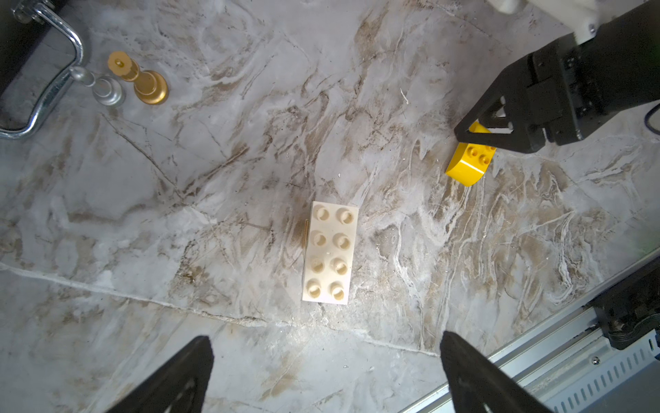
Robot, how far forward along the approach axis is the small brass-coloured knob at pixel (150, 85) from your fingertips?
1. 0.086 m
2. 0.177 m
2.
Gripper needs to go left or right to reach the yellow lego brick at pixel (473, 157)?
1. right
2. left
1.
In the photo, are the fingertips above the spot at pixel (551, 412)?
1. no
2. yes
2.
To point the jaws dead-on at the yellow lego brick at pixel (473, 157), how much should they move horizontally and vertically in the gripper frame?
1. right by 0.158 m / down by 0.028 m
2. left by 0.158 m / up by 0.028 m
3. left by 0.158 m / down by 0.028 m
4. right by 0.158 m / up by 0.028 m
4.
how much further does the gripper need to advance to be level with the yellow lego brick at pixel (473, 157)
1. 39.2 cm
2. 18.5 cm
2.
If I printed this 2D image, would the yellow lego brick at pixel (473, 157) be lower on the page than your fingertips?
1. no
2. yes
1.
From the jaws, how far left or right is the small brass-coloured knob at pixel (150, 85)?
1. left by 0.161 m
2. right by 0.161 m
1.
